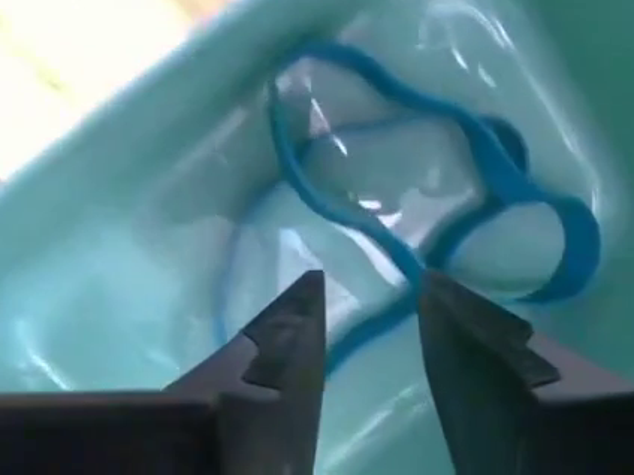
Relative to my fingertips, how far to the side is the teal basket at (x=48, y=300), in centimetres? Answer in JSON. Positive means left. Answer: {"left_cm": 11.9}
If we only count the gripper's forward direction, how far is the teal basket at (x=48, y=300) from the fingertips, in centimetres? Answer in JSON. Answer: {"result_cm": 6.4}
